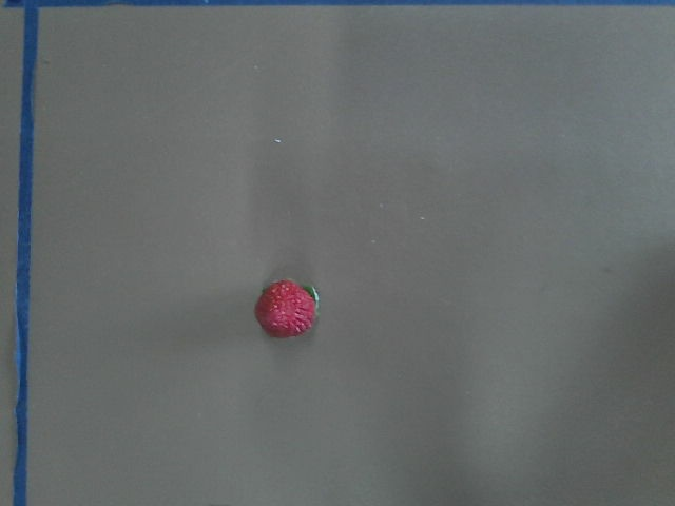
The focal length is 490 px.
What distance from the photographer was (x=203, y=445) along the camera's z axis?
294mm

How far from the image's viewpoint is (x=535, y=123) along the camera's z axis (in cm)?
25.1

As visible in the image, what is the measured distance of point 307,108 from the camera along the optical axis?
0.269 metres

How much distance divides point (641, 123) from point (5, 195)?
367mm

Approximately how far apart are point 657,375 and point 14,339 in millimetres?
376

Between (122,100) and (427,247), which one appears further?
(122,100)

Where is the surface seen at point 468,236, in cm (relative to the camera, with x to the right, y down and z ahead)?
(6.9, -0.8, 26.0)

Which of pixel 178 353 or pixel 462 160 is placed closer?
pixel 462 160

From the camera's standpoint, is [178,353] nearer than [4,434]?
Yes

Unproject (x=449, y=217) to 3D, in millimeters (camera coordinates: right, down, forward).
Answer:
(59, -18, 261)

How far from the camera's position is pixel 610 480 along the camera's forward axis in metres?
0.257

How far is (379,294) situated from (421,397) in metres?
0.062

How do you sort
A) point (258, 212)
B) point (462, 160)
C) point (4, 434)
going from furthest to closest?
1. point (4, 434)
2. point (258, 212)
3. point (462, 160)

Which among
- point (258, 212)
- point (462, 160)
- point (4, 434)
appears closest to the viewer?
point (462, 160)

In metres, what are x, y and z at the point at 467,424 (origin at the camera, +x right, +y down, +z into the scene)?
(0.071, 0.095, 0.267)

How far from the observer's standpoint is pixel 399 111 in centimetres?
26.1

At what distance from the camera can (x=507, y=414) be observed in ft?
0.864

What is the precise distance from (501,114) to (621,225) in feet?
0.272

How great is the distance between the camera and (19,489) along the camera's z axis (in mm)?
316

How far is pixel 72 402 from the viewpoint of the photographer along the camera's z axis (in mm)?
307

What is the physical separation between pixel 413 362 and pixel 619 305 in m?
0.110

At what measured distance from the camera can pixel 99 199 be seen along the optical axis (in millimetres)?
294

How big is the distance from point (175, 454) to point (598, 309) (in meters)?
0.256
